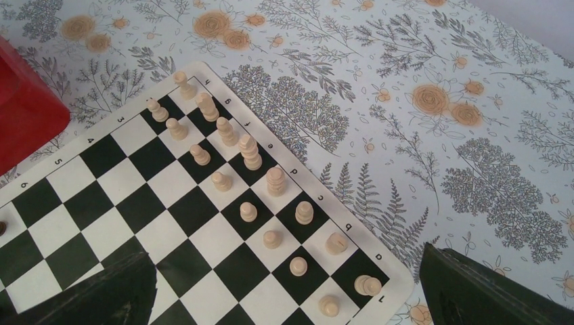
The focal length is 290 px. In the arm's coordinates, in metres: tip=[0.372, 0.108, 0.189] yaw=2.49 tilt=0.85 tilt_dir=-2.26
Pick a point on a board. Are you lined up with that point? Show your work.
Board: at (120, 198)
Spot straight below the gripper: (289, 282)
Offset right in the image ≈ -0.167 m
Offset up in the image ≈ 0.075 m
Image right, in the arm's axes = (cos(yaw), sin(yaw)) = (cos(2.49), sin(2.49)) = (-0.795, 0.606)
Image up, in the arm's axes = (-sin(yaw), cos(yaw)) = (-0.606, -0.795)
Move = offset right × image right + offset up × image up = -0.167 × (-0.795, 0.606) + 0.075 × (-0.606, -0.795) = (0.087, -0.161) m
Target = tip + move = (0.372, 0.108) + (0.087, -0.161) = (0.459, -0.053) m
Length of the move = √(0.087² + (-0.161)²) = 0.183 m
Lined up (within 0.02 m)? 0.183 ≥ 0.02, so no
